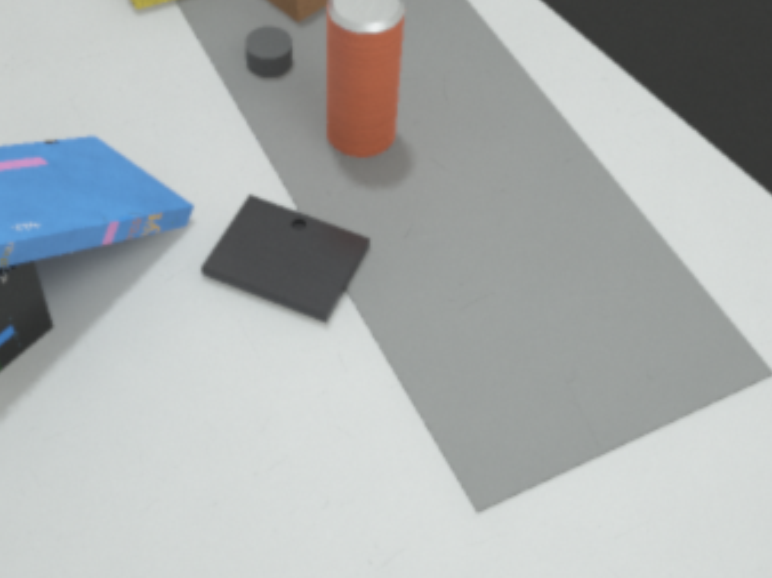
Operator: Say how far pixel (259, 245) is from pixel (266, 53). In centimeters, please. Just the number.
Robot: 18.2
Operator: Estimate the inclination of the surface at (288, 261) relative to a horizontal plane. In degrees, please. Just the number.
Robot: 0
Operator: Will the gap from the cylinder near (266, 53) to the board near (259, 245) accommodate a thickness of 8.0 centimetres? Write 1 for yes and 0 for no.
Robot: 1
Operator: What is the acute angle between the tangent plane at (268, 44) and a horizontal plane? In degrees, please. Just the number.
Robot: 1
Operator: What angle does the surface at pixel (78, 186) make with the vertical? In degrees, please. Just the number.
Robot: 56
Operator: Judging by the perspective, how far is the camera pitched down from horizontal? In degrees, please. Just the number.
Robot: 54
